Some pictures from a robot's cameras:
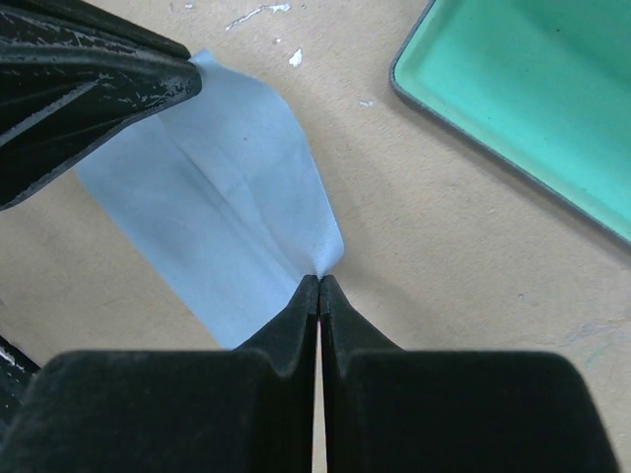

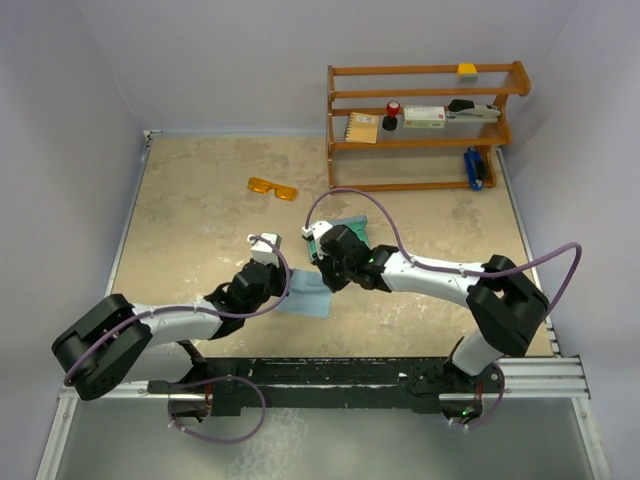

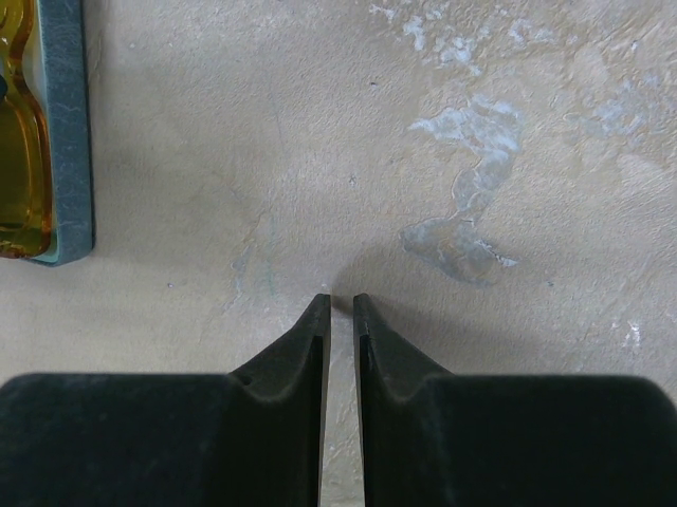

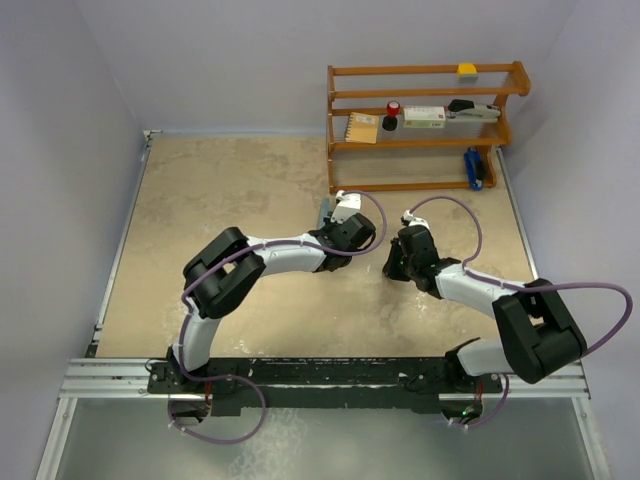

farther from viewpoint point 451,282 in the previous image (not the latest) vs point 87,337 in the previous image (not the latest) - Point 87,337 in the previous image (not the latest)
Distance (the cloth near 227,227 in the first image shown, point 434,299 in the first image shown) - 11 centimetres
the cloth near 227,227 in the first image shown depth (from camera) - 19 centimetres
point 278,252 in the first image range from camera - 18 centimetres
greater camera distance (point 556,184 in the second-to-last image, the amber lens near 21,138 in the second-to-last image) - The amber lens near 21,138 in the second-to-last image
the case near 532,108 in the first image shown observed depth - 16 centimetres
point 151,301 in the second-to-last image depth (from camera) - 18 centimetres
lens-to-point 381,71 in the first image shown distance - 17 centimetres
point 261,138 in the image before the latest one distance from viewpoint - 15 centimetres
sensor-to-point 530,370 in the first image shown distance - 3 centimetres
